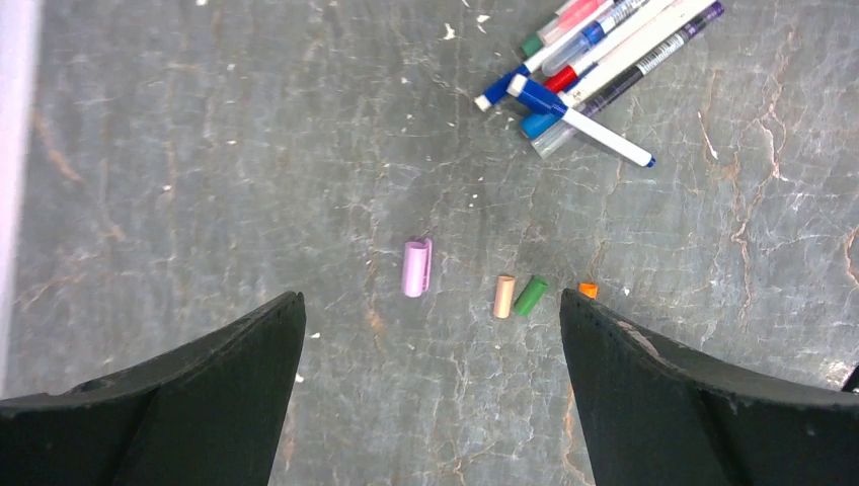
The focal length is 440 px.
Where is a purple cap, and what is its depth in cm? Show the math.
Pixel: (418, 248)
Endpoints: (415, 297), (418, 241)
Span in pixels = √((418 - 415)² + (297 - 241)²) = 56 px
Actual span ≈ 4.2 cm
Depth = focal length · actual span / span in pixels = 440 · 4.2 / 56 = 33.0 cm
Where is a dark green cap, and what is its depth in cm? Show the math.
Pixel: (532, 293)
Endpoints: (517, 314), (542, 278)
Span in pixels = √((542 - 517)² + (314 - 278)²) = 44 px
Actual span ≈ 3.3 cm
Depth = focal length · actual span / span in pixels = 440 · 3.3 / 44 = 33.0 cm
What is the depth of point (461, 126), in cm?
32.2
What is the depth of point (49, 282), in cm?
43.2
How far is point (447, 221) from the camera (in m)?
0.338
